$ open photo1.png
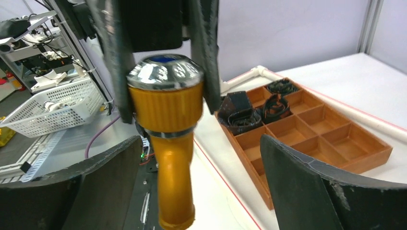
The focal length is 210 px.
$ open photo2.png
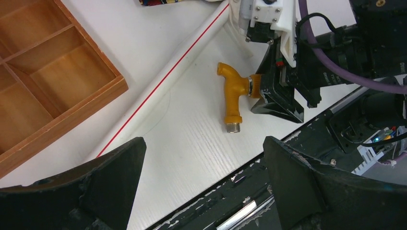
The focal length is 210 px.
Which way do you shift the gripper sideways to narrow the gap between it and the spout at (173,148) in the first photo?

left

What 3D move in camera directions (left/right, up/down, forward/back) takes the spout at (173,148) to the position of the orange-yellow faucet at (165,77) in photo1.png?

left by 0.2 cm; up by 3.6 cm; back by 1.1 cm

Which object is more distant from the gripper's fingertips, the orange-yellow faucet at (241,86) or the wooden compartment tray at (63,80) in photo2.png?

the wooden compartment tray

